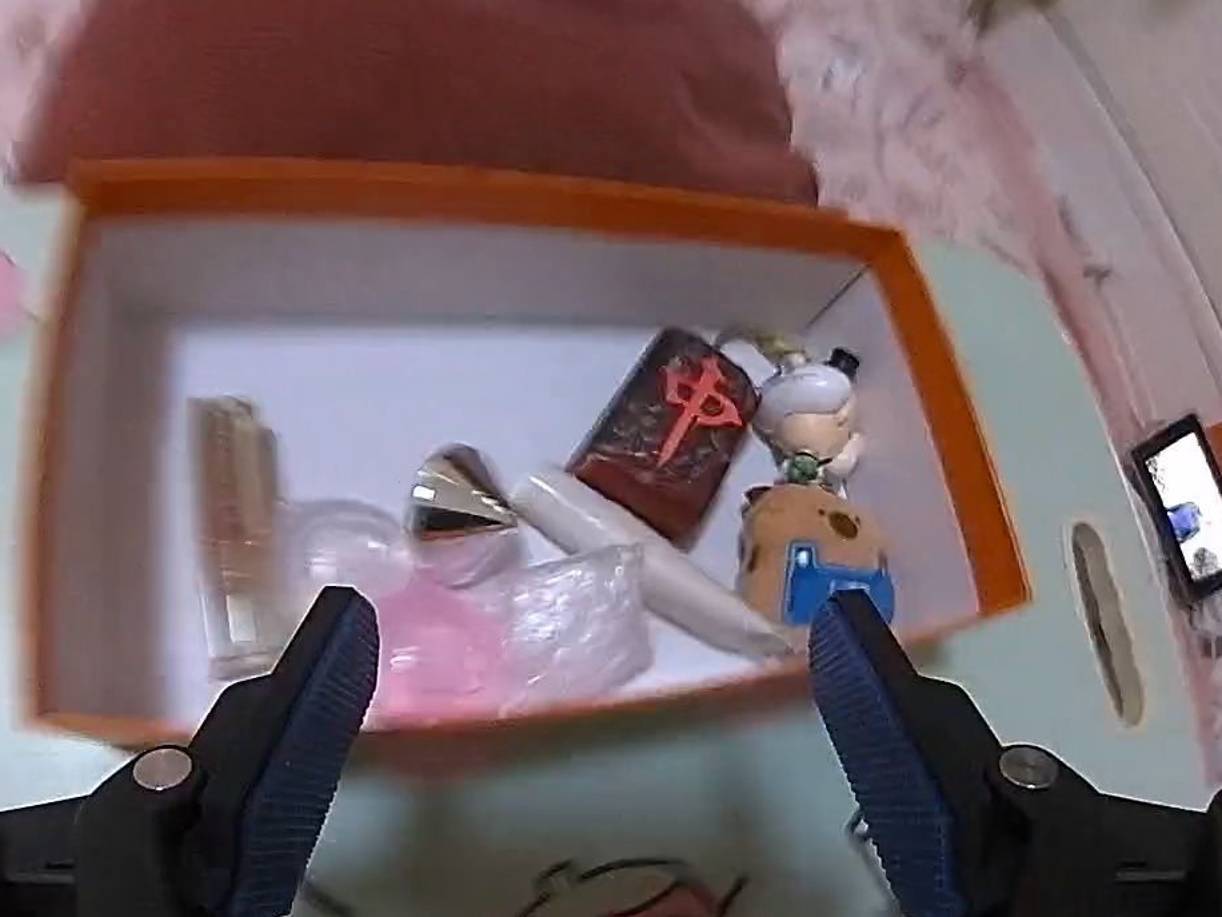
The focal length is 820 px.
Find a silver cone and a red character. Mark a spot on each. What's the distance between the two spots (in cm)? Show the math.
Silver cone: pixel (467, 503), depth ≈ 21.5 cm
Red character: pixel (673, 437), depth ≈ 23.2 cm
Offset across the image ≈ 5.9 cm
Depth offset = 23.2 - 21.5 = 1.7 cm
Total distance = √(offset across the image² + depth offset²) = √(5.9² + 1.7²) = 6.1 cm
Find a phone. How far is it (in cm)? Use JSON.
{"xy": [1193, 503], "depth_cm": 55.9}
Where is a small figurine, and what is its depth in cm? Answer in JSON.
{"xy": [813, 514], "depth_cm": 23.2}
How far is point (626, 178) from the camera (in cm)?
28.5
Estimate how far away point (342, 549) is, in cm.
21.0
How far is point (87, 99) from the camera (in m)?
0.240
